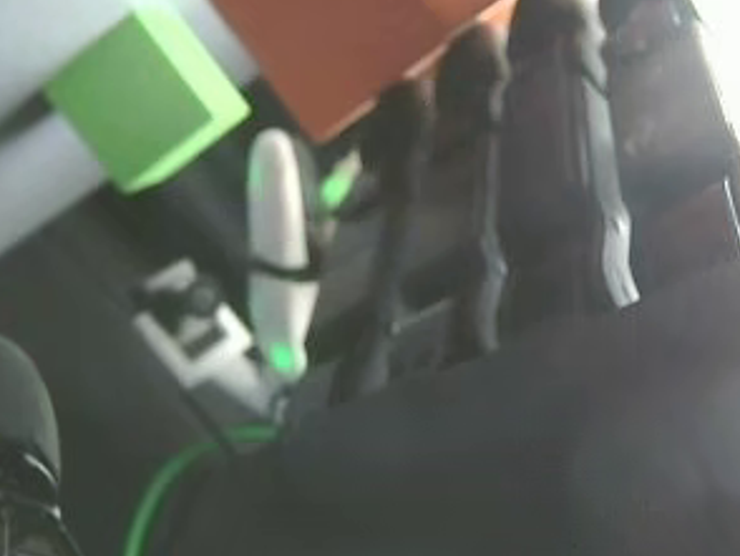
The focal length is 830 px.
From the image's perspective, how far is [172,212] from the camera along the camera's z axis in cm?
81.8

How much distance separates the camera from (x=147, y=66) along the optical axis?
0.37 metres

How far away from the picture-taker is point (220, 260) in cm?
81.5

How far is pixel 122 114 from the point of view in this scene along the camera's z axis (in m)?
0.38
